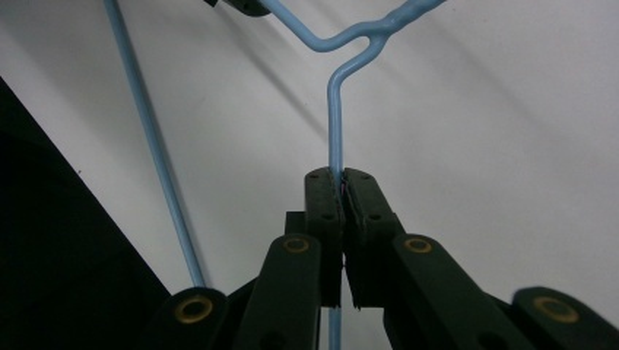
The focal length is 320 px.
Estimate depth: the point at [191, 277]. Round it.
15cm
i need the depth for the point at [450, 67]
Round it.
15cm
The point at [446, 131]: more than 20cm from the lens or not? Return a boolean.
false
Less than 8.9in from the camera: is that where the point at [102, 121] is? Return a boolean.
true
